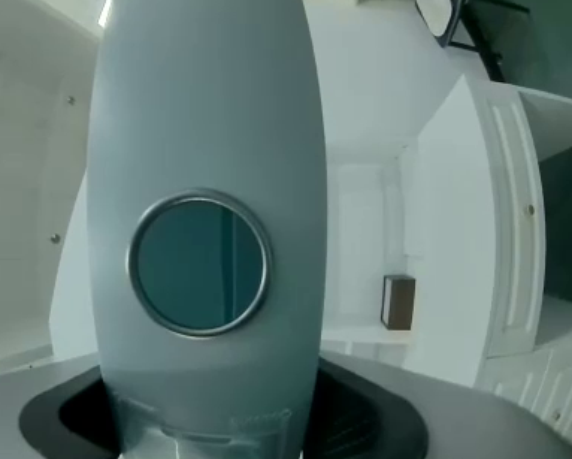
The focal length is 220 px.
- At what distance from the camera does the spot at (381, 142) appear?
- Its depth is about 92.7 centimetres.
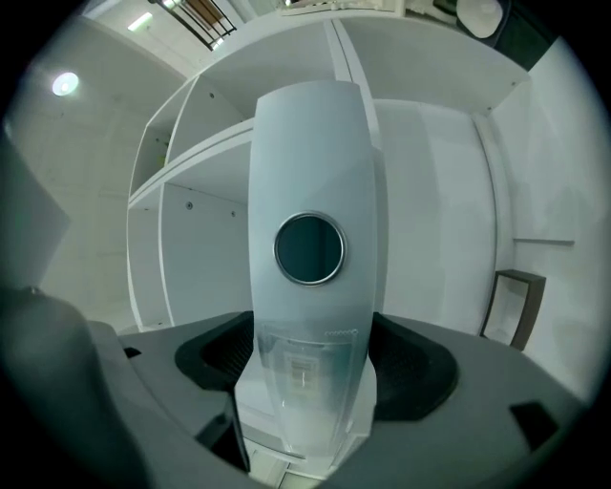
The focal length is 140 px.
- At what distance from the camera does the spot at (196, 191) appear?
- Its depth is about 23.9 centimetres.
